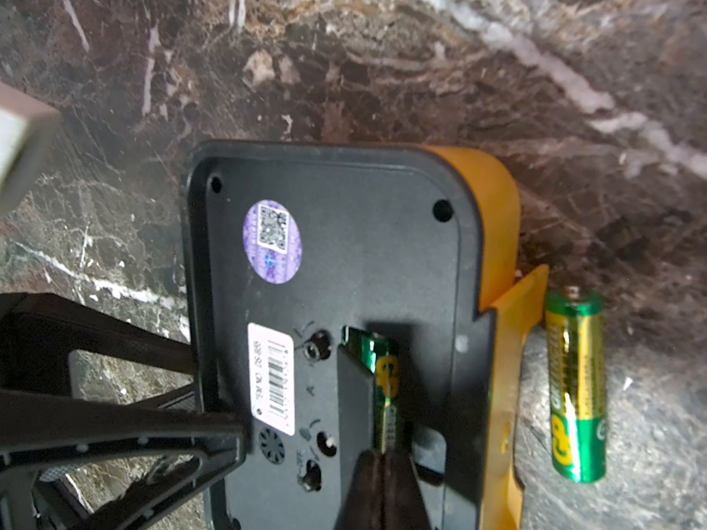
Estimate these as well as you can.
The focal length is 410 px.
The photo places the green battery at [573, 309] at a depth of 4.1 inches.
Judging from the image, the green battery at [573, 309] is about 1.9 inches long.
